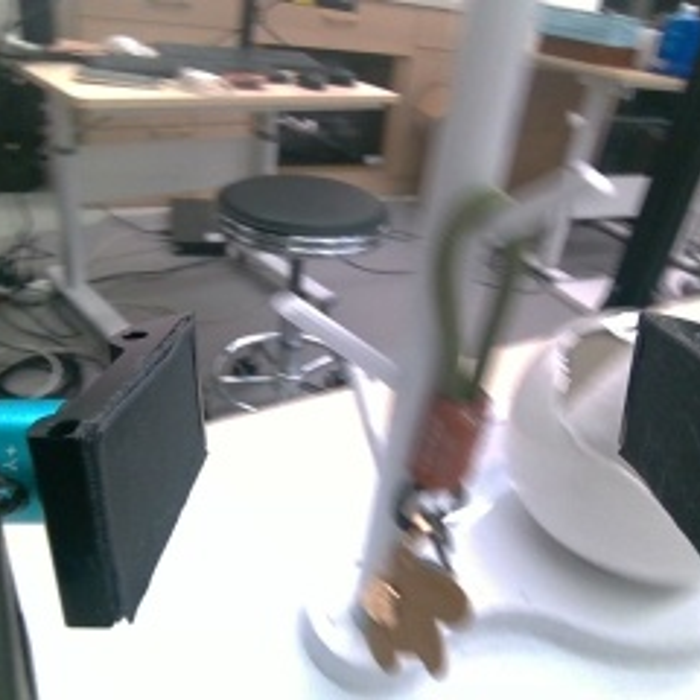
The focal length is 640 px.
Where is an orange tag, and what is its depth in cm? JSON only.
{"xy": [450, 430], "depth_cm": 20.1}
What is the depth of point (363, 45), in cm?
243.2
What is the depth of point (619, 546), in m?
0.272
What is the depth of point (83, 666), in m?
0.248
